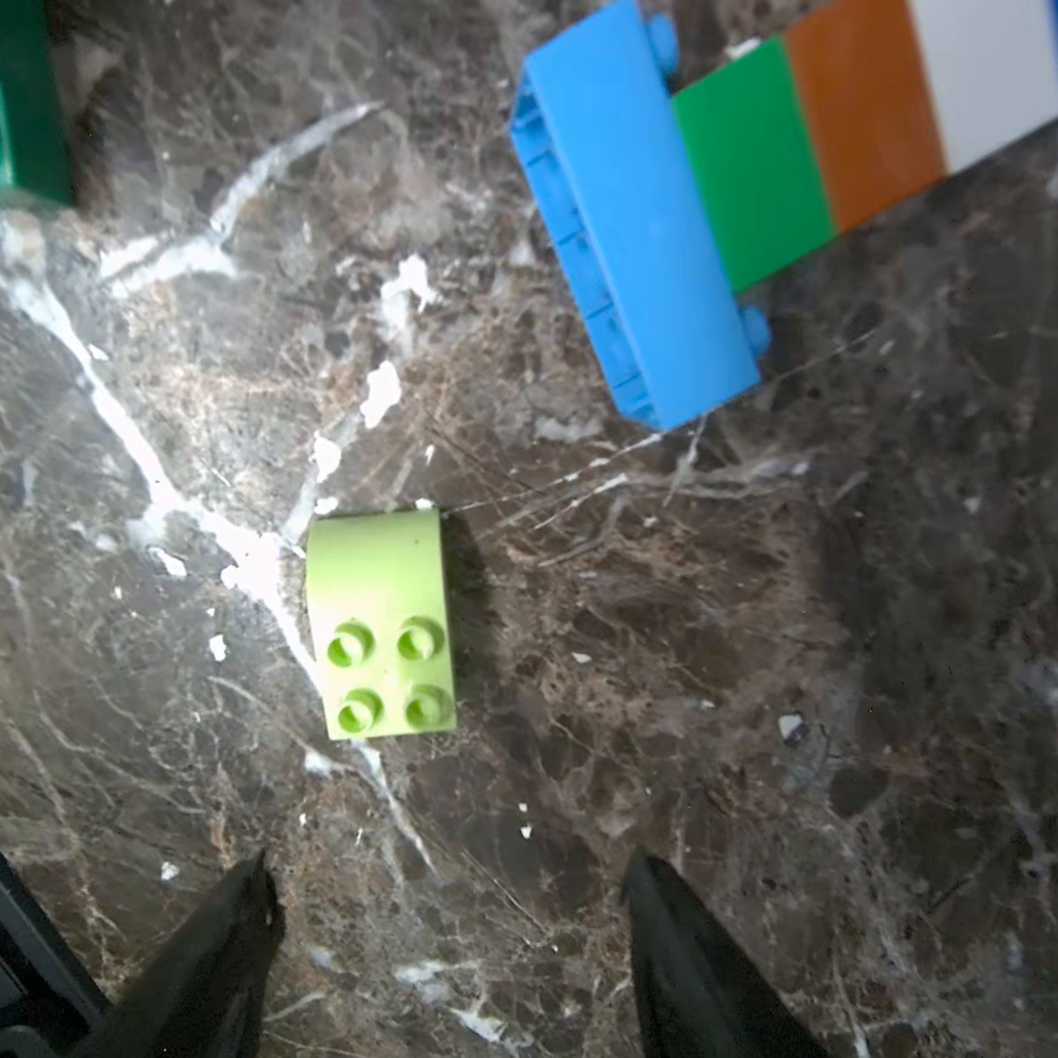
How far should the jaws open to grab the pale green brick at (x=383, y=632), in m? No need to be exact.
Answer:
0.03m
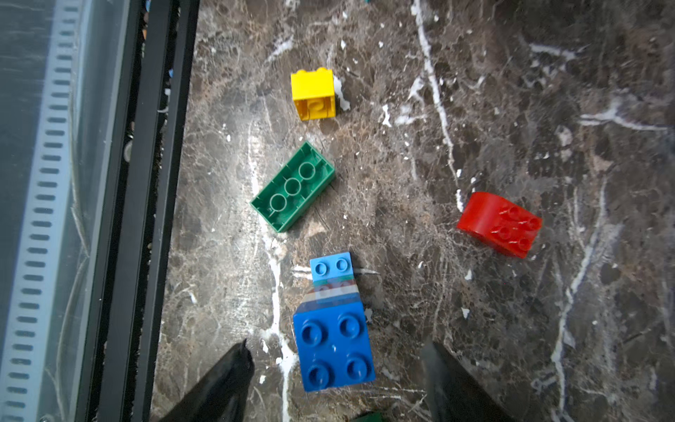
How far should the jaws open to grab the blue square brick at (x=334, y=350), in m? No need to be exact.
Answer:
0.03m
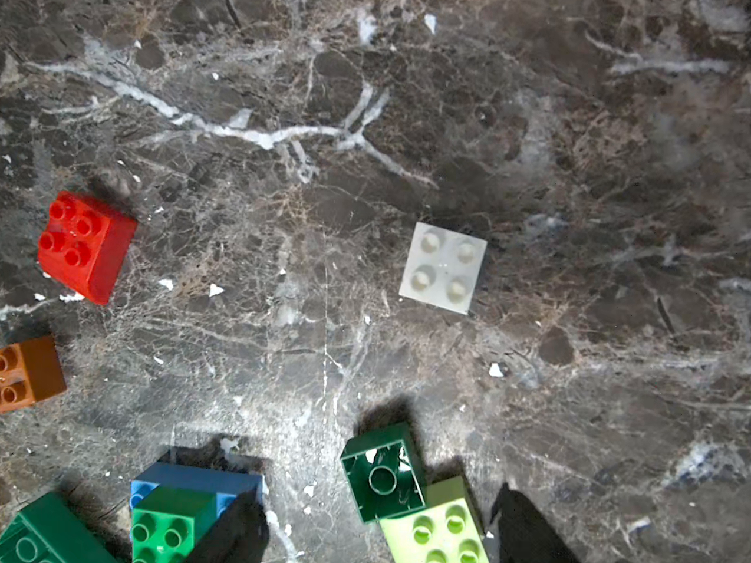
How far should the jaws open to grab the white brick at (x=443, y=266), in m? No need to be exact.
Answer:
0.03m
